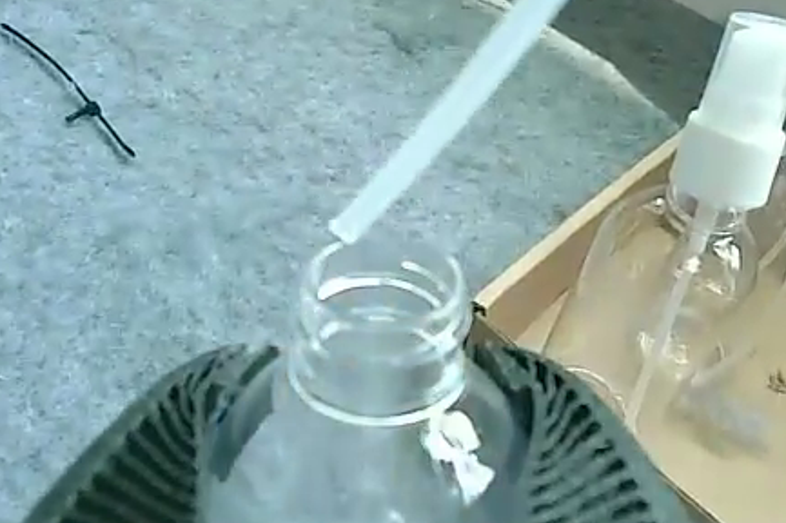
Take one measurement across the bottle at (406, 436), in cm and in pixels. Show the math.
Real span ≈ 3.8 cm
Edges: (211, 436), (518, 436)
Span in the image = 518 − 211 = 307 px
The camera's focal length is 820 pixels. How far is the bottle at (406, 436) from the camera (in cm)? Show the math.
Distance = focal length × real span / span in the image = 820 × 3.8 / 307 = 10.1 cm
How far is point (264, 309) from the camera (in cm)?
28.4
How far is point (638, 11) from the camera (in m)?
0.478
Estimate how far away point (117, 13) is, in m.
0.398
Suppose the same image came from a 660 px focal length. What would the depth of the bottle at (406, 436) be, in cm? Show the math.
Distance = focal length × real span / span in the image = 660 × 3.8 / 307 = 8.2 cm
